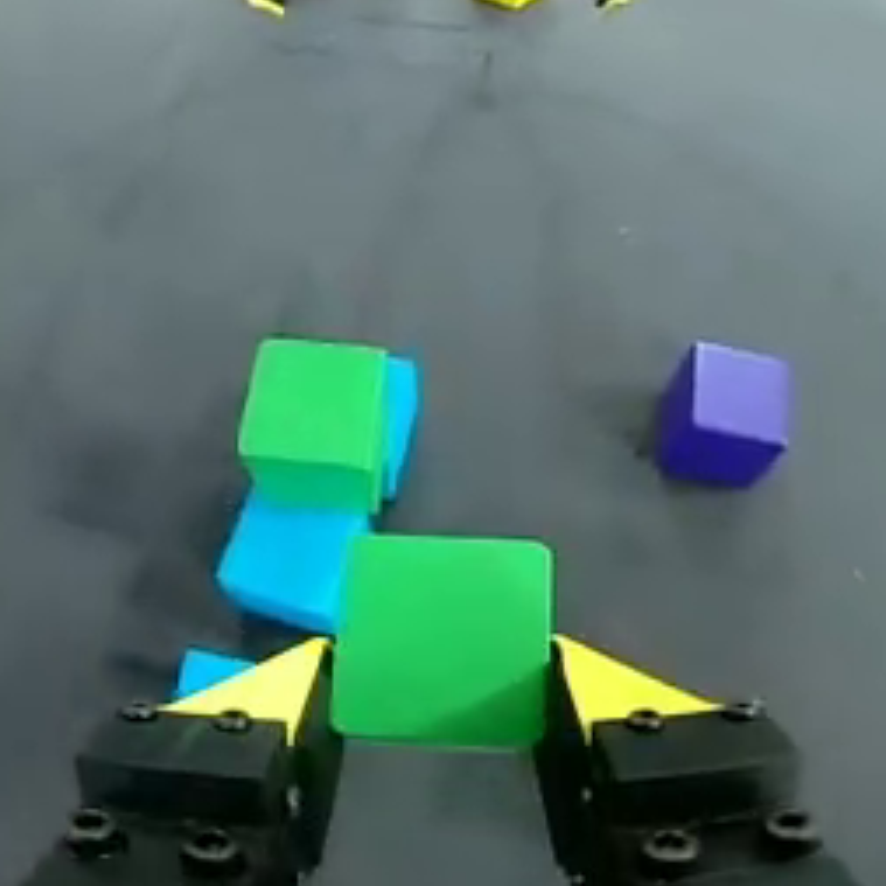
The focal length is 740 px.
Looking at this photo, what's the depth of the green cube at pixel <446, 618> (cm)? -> 10.6
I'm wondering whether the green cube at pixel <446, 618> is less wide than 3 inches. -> yes
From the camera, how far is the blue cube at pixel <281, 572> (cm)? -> 17.3
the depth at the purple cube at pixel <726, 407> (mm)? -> 200
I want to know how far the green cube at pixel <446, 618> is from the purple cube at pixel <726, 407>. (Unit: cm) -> 12.7
